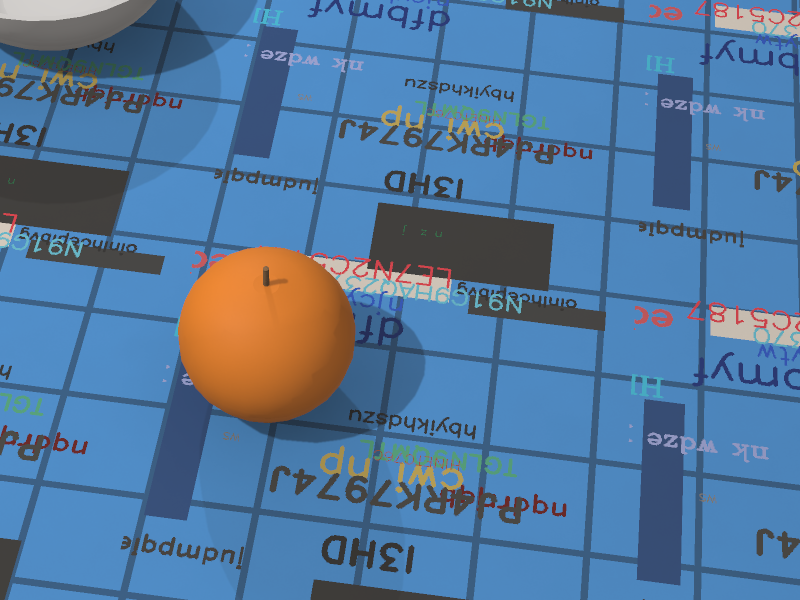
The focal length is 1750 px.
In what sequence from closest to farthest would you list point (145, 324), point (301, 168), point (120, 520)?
point (120, 520), point (145, 324), point (301, 168)

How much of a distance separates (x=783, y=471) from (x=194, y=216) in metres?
0.292

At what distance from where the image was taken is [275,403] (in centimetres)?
70.9

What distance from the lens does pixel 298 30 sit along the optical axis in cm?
89.5

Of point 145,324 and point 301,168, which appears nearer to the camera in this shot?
point 145,324

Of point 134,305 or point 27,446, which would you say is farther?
point 134,305

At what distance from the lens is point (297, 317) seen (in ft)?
2.302

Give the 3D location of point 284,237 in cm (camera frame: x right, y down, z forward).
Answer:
(-5.4, -2.9, 81.1)

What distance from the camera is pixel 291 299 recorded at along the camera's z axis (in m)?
0.704

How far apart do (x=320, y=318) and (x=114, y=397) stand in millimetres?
107

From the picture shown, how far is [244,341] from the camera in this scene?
0.697 metres

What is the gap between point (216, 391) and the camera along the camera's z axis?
711 mm

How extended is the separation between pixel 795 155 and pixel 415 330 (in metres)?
0.220

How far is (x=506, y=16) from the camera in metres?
0.909

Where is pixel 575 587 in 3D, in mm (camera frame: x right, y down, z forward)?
(71, 116, 706)

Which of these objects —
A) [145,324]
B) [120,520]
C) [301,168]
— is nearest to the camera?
[120,520]

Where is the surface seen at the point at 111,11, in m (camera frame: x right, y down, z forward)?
(-0.137, -0.137, 0.827)

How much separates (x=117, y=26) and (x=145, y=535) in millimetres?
267

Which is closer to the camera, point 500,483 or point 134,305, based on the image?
point 500,483

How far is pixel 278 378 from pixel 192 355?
0.038 metres

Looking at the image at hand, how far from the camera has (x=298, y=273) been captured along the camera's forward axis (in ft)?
2.339

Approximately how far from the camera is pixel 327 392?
0.721 m
